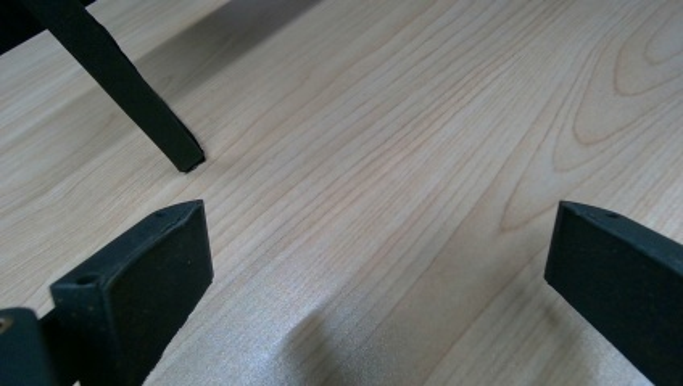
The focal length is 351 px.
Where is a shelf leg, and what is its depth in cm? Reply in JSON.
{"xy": [129, 97], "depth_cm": 16.3}
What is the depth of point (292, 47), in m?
0.254
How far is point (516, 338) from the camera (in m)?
0.121
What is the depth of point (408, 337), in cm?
12.8
